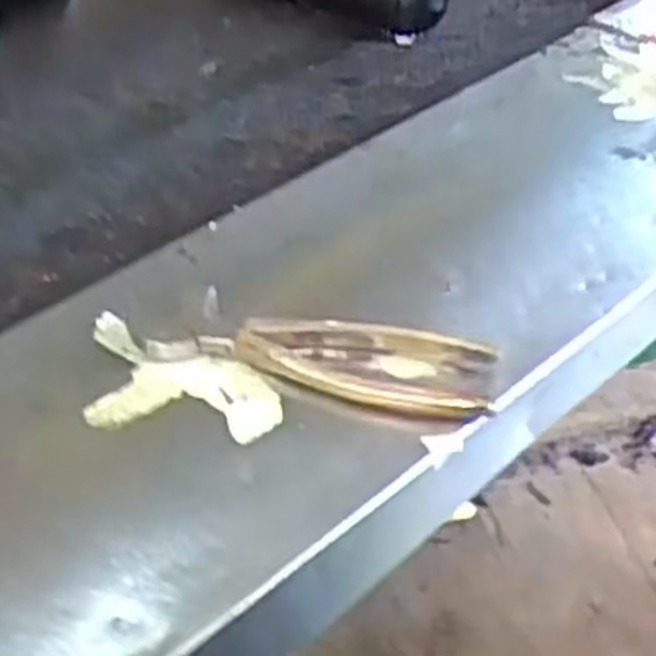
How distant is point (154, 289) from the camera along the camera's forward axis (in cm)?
58.4

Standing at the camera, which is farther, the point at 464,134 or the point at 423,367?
the point at 464,134

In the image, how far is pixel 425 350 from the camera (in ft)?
1.80

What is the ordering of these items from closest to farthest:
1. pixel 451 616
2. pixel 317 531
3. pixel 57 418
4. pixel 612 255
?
1. pixel 317 531
2. pixel 57 418
3. pixel 612 255
4. pixel 451 616

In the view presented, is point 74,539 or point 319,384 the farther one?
point 319,384

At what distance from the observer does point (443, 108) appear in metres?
0.74

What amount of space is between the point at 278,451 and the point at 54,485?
103mm

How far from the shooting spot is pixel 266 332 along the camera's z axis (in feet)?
1.79

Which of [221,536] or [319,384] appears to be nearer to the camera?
[221,536]

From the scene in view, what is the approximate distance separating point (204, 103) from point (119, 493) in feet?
1.39

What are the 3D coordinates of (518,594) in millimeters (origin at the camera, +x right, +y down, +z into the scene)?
(203, 285, 1147)

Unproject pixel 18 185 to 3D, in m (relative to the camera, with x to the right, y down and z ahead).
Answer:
(-0.212, -0.098, 0.753)

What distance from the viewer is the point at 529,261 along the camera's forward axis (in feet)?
2.00

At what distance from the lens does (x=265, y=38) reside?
35.75 inches

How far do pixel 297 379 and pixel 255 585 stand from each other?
4.65 inches

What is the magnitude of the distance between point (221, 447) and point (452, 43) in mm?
506

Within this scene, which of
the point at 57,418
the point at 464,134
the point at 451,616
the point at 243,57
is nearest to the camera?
the point at 57,418

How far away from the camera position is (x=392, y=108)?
82.9 centimetres

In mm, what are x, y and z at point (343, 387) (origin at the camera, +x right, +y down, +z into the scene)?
(8, 29, 528)

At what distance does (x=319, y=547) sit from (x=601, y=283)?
24.2 centimetres

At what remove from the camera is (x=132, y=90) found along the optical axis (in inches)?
33.59

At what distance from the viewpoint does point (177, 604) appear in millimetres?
442

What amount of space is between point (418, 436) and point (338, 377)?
4.9cm
